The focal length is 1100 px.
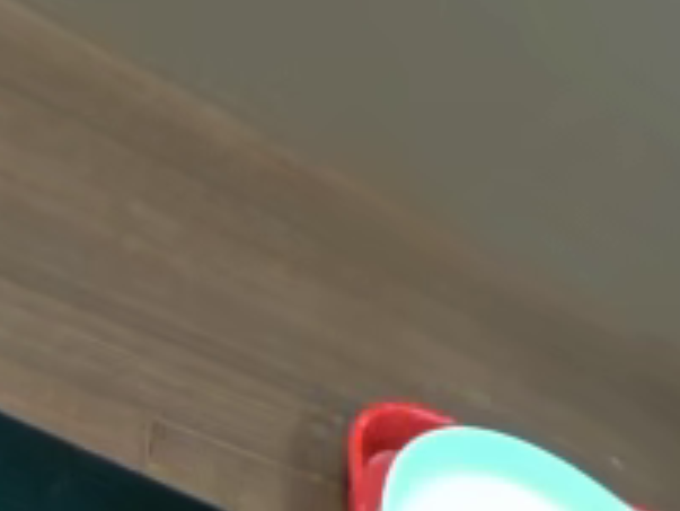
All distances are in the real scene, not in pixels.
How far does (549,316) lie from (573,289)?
6.2 centimetres

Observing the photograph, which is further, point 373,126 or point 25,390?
point 373,126

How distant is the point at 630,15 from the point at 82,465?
1.430ft

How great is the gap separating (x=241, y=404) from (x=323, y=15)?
0.847 feet

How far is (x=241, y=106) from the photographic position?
619 mm

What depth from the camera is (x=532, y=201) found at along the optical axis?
67.2 cm

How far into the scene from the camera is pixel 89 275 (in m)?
0.423

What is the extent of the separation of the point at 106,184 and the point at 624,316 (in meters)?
0.387

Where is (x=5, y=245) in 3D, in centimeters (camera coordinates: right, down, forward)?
(-12.5, -0.4, 40.4)

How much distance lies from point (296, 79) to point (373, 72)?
0.143 ft

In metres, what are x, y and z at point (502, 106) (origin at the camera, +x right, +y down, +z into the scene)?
(0.092, -0.086, 0.633)

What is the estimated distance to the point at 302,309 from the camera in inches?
19.56

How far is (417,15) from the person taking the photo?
598mm

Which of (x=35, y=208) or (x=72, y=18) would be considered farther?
(x=72, y=18)

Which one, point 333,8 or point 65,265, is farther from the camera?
point 333,8

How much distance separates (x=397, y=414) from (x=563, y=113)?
265 mm

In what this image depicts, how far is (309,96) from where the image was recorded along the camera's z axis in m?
0.620

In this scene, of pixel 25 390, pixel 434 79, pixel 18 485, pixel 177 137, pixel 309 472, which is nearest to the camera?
pixel 18 485

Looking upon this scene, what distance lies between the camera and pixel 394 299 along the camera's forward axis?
0.559 metres

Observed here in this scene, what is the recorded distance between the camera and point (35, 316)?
1.260 feet

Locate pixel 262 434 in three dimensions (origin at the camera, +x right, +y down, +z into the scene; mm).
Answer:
(-29, 66, 409)

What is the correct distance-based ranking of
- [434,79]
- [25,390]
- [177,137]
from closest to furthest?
[25,390], [177,137], [434,79]

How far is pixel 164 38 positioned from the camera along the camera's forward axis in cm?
59.3
